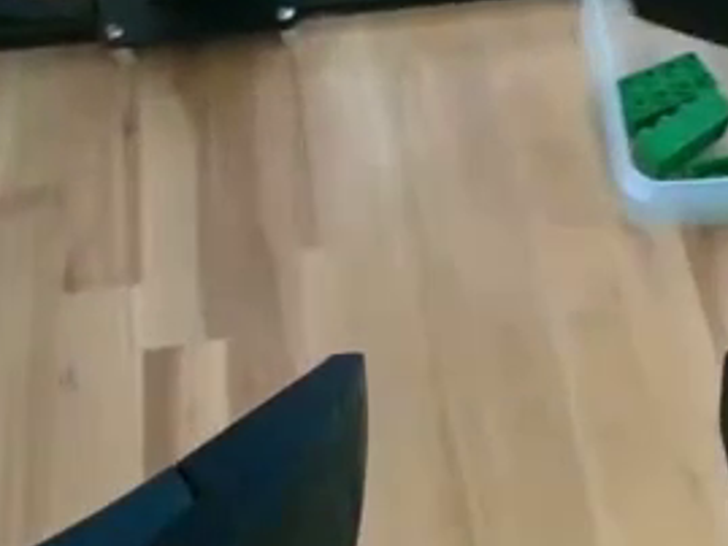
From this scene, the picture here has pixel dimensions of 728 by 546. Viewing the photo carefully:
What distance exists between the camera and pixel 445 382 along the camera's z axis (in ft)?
1.57

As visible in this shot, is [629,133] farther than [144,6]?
No

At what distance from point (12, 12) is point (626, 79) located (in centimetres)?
39.0

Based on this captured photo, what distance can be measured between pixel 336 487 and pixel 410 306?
1.341ft

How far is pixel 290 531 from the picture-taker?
7.6 cm

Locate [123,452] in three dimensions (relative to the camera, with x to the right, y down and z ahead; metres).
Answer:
(-0.121, 0.092, 0.472)

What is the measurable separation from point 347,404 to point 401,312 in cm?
40.4

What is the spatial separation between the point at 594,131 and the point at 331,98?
0.554ft

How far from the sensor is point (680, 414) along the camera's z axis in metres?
0.46

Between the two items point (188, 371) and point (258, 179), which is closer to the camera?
point (188, 371)

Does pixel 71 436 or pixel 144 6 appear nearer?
pixel 71 436

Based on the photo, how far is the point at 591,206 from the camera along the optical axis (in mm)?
519

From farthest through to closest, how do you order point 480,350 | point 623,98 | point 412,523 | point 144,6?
point 144,6, point 623,98, point 480,350, point 412,523

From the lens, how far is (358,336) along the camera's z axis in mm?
492

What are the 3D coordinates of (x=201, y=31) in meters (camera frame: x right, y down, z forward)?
(-0.101, -0.155, 0.569)

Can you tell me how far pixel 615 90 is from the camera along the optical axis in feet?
1.63

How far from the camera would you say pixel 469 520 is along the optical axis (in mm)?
445

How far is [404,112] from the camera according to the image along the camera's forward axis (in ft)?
1.82

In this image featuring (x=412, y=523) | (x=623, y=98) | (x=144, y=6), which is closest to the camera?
(x=412, y=523)

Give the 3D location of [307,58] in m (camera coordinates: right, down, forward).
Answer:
(-0.036, -0.142, 0.580)

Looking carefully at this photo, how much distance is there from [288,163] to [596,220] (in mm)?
191

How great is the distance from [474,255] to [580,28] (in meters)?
0.19

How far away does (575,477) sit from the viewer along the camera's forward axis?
450mm
